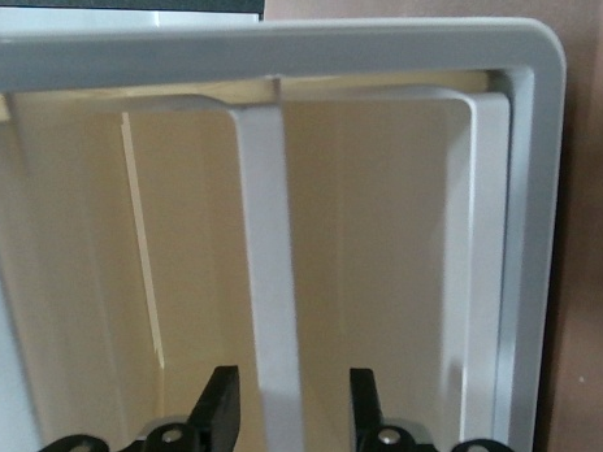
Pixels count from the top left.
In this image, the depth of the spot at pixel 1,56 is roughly 107 millimeters.
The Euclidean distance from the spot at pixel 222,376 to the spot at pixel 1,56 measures 101 millimeters.
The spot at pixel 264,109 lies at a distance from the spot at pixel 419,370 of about 138 millimeters.
